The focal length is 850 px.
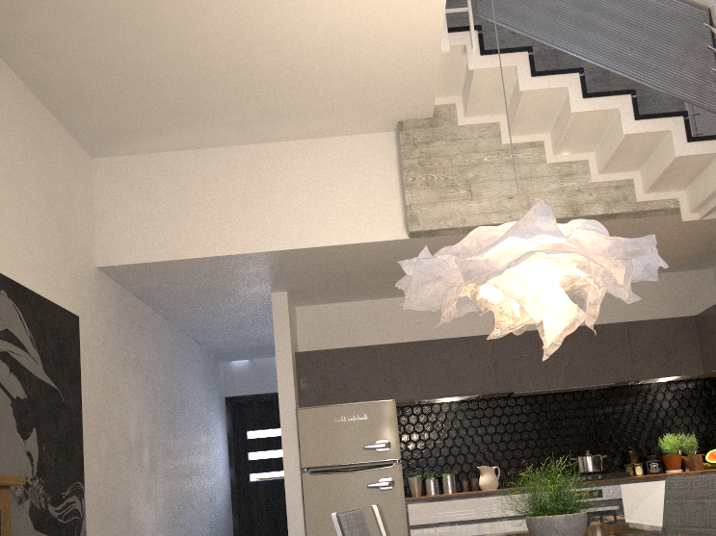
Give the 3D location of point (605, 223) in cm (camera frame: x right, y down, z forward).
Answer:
(180, -32, 620)

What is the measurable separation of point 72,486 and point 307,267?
7.97 feet

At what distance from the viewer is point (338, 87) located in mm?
5615

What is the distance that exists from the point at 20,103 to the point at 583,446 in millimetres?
5313

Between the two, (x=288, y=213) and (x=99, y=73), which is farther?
(x=288, y=213)

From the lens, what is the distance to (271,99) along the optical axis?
5.70 metres

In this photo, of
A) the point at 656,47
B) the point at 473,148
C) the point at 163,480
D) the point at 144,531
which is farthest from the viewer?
the point at 163,480

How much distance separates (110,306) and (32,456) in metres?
1.94

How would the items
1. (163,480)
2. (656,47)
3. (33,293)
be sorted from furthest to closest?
(163,480) > (656,47) > (33,293)

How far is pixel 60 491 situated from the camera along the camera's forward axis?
4.93 meters

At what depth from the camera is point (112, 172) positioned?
20.8 ft

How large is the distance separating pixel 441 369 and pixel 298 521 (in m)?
1.80

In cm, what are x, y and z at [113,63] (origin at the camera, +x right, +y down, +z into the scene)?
(-142, -118, 511)

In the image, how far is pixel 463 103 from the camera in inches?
242

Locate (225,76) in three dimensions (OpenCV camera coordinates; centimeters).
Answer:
(-80, -116, 536)

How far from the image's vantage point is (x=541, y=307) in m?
3.23

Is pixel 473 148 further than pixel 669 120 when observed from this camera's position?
Yes

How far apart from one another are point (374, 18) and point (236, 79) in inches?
40.2

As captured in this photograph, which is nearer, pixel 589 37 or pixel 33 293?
pixel 33 293

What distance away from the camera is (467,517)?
6843mm

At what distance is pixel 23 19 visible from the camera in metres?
4.61

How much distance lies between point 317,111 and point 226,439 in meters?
5.65

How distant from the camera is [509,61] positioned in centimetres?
534
